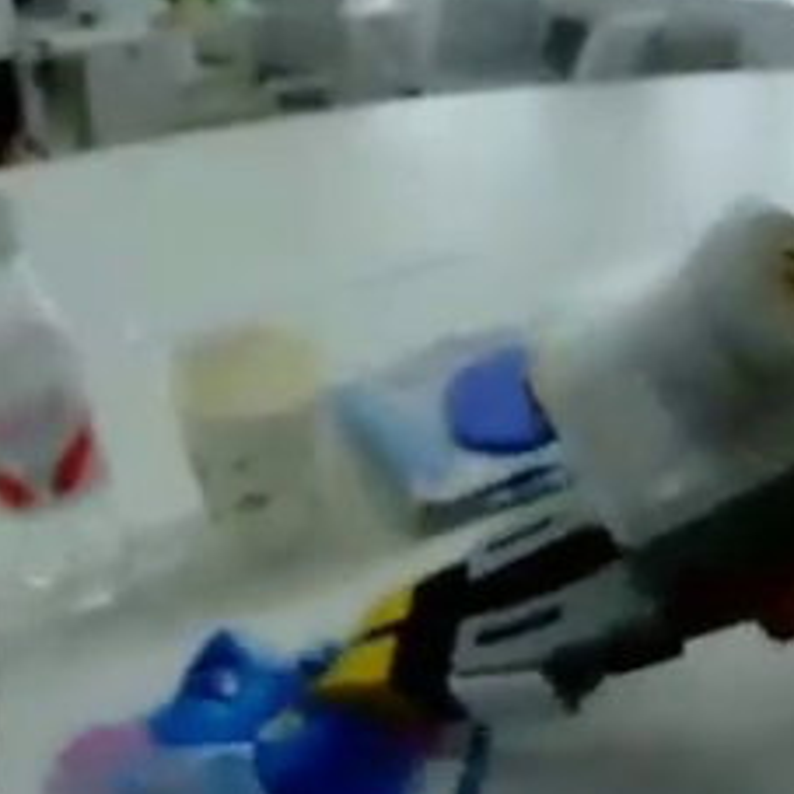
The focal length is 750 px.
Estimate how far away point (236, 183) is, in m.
0.800
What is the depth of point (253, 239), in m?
0.643
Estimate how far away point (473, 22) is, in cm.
247.6
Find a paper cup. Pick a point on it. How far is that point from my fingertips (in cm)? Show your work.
Where the fingertips would meet: at (387, 577), depth ~ 12.4 cm
Paper cup: at (250, 379), depth ~ 29.4 cm
Forward = object depth - fingertip depth = 29.4 - 12.4 = 17.0 cm
Right of the fingertips ~ -5.8 cm
Down from the fingertips ~ -1.5 cm
Total distance = sqrt(forward**2 + right**2 + down**2) = sqrt(17.0**2 + (-5.8)**2 + (-1.5)**2) = 18.0 cm
